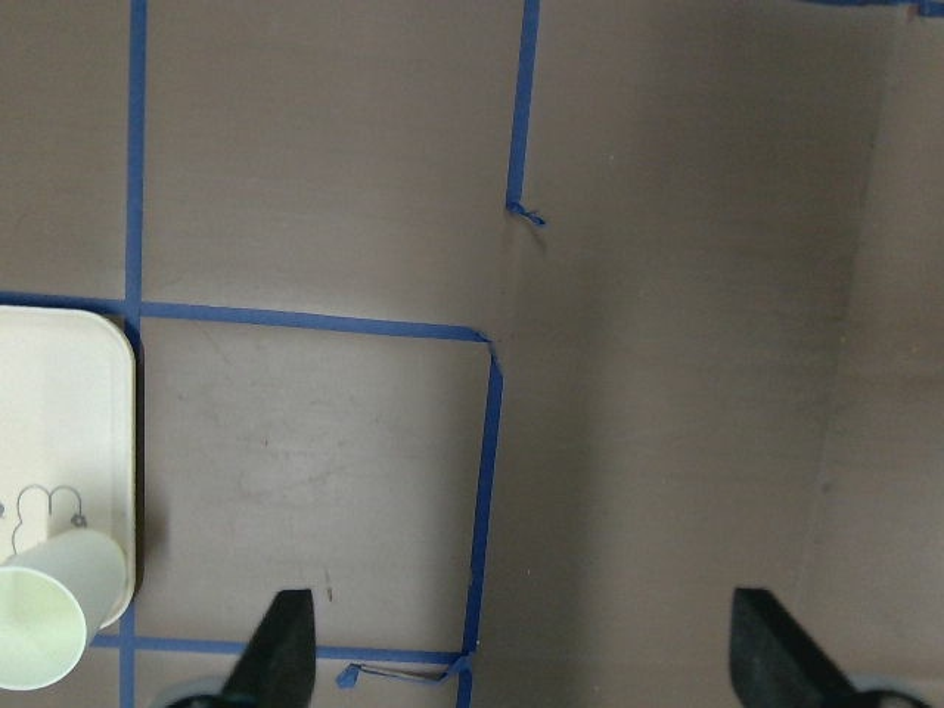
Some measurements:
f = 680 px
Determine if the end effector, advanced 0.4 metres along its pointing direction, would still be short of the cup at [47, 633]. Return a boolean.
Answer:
false
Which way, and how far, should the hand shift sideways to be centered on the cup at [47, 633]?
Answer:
left 0.287 metres
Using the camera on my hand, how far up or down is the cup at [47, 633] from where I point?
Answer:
down 0.149 metres
